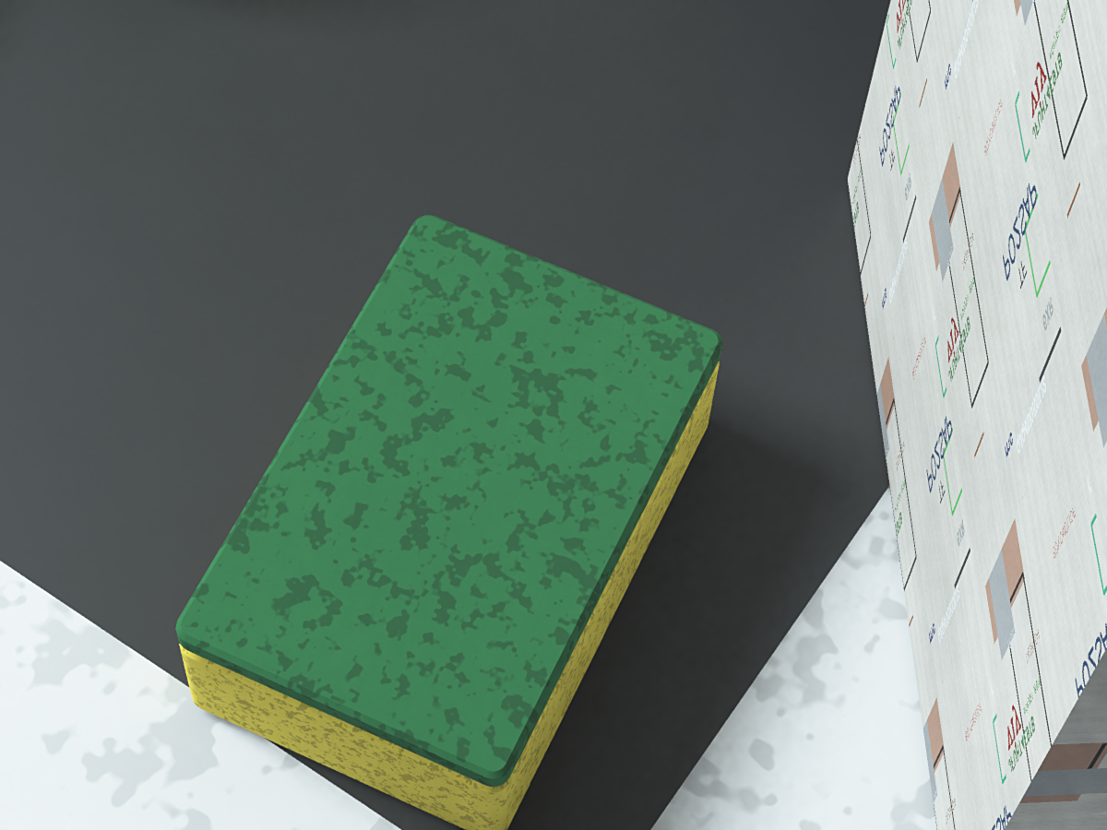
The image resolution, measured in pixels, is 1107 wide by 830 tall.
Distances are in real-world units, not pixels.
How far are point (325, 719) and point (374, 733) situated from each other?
0.011 m

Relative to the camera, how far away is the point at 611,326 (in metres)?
0.486

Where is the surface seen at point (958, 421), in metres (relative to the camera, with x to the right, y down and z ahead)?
(0.072, 0.001, 0.443)

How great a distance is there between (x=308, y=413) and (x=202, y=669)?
0.053m

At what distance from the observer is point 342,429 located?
47.3cm

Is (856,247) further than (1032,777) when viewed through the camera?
Yes

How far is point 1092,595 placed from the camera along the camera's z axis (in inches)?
14.15

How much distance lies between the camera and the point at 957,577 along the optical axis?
1.472 feet

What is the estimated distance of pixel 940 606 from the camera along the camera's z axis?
0.464 meters

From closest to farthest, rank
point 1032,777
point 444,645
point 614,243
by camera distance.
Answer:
point 1032,777
point 444,645
point 614,243

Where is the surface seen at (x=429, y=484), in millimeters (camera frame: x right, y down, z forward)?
(-23, 13, 468)

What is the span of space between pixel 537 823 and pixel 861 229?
0.148m

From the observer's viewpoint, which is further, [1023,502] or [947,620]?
[947,620]

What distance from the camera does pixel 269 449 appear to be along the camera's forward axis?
0.509 metres

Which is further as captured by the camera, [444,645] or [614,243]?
[614,243]

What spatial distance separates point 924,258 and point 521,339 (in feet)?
0.259

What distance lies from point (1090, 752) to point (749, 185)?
0.629 ft

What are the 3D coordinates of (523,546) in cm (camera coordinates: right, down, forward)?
(-0.6, 2.4, 46.2)

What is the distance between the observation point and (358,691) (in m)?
0.447

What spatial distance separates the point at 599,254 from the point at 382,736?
0.440ft

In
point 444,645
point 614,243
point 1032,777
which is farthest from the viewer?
point 614,243

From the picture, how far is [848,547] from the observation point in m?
0.503

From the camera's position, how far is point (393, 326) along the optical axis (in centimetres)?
48.4
